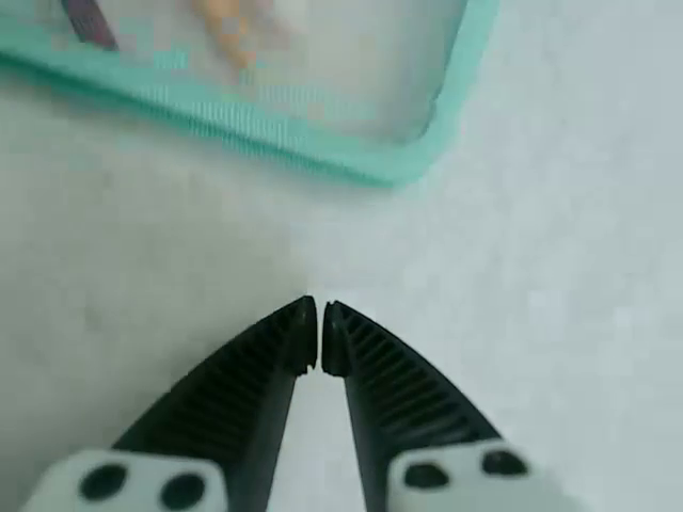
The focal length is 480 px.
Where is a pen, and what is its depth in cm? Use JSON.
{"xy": [85, 20], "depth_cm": 15.2}
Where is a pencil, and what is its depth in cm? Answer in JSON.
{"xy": [229, 20], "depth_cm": 16.1}
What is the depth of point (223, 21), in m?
0.160
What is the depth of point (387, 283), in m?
0.156
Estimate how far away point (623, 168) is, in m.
0.173
